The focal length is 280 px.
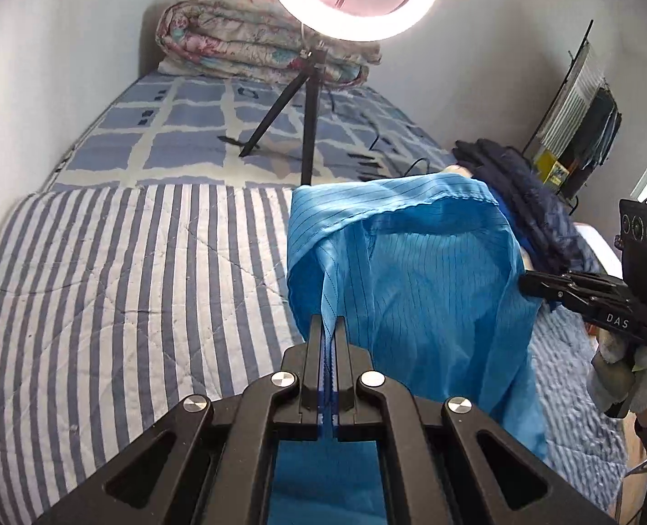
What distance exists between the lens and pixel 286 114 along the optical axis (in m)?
0.595

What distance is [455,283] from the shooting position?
0.591ft

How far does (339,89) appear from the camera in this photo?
90.5 centimetres

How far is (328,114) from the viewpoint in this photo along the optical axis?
2.330 feet

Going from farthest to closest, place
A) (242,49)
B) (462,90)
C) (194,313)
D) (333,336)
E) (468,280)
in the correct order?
(462,90), (242,49), (194,313), (468,280), (333,336)

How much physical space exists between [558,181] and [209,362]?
9.022 ft

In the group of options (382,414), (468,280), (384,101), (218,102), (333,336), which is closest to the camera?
(382,414)

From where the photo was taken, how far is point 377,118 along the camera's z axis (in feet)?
2.761

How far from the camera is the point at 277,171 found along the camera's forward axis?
404 millimetres

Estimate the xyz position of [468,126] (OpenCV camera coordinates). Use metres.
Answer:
(0.980, -0.909, 1.548)

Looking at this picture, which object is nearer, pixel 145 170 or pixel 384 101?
pixel 145 170

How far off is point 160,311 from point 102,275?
7.2cm

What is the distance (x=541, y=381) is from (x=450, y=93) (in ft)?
5.435

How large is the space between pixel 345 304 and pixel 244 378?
0.113 metres

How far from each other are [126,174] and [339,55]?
80.5 cm

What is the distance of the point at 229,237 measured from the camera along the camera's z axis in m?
0.280

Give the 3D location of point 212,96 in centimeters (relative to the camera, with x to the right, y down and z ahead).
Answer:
(-28.0, -41.2, 57.3)

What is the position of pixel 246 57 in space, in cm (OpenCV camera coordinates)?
(-24.6, -64.2, 68.3)

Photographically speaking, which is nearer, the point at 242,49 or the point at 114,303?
the point at 114,303

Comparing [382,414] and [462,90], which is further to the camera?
[462,90]

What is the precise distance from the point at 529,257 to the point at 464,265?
0.823ft

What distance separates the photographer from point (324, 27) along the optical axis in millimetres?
265

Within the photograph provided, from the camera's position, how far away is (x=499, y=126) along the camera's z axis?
5.130 ft
